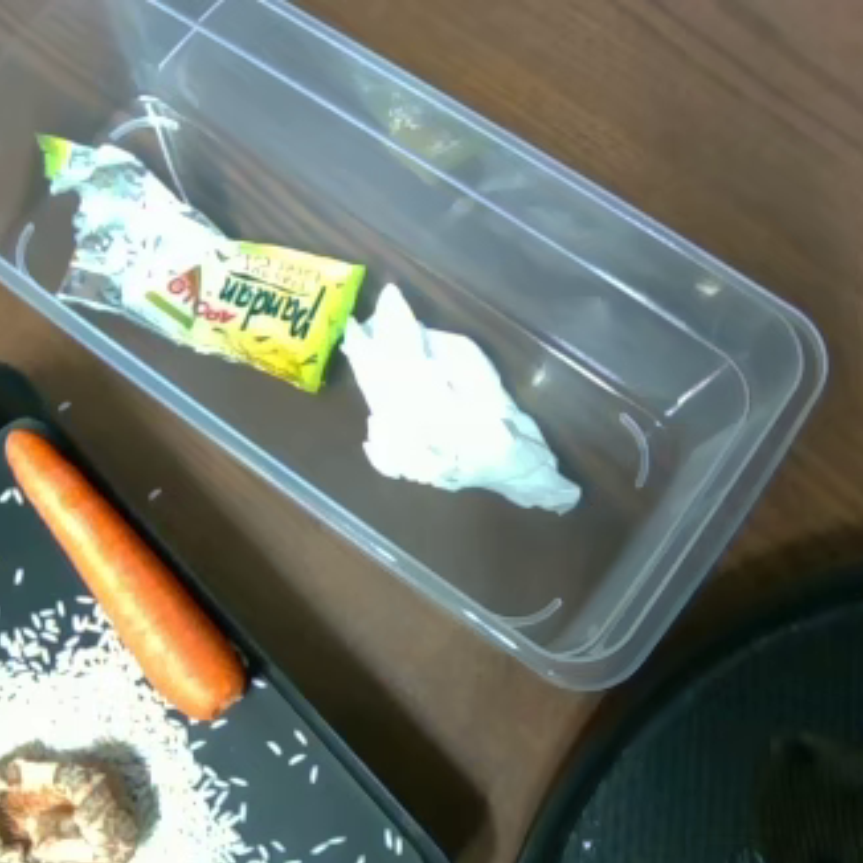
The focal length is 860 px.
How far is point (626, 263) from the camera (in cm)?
28.2
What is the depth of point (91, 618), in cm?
33.7
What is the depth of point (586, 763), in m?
0.31
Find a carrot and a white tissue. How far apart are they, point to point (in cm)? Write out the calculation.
Carrot: at (178, 647), depth ~ 31.1 cm
White tissue: at (456, 438), depth ~ 31.7 cm
Difference in the image plane ~ 12.7 cm
Depth difference = 31.7 - 31.1 = 0.6 cm
Distance = sqrt(difference in the image plane**2 + depth difference**2) = sqrt(12.7**2 + 0.6**2) = 12.7 cm
